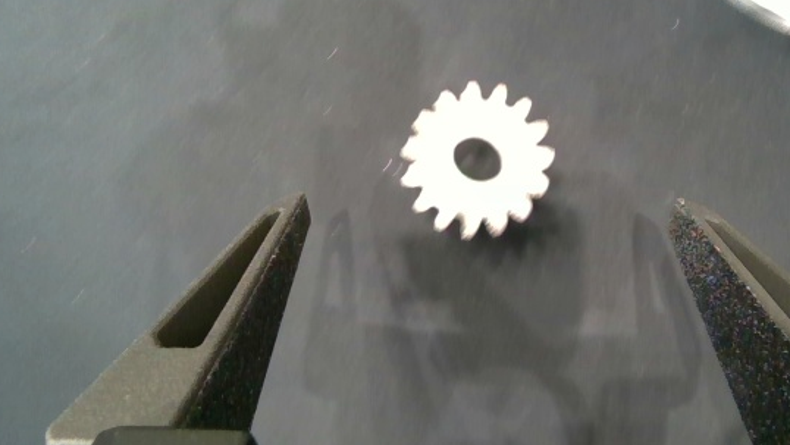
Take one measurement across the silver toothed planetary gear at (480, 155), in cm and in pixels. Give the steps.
Physical size ≈ 4.3 cm
Endpoints: (435, 219), (521, 98)
Size in the image = sqrt((521 - 435)^2 + (219 - 98)^2) = 148 px
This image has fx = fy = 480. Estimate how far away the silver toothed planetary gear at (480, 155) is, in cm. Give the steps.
Depth = focal length * physical size / size in the image = 480 * 4.3 / 148 = 13.9 cm
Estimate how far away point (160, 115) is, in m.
0.163
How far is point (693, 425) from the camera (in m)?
0.160
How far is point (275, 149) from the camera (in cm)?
16.3
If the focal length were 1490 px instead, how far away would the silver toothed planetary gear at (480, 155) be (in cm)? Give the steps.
Depth = focal length * physical size / size in the image = 1490 * 4.3 / 148 = 43.3 cm
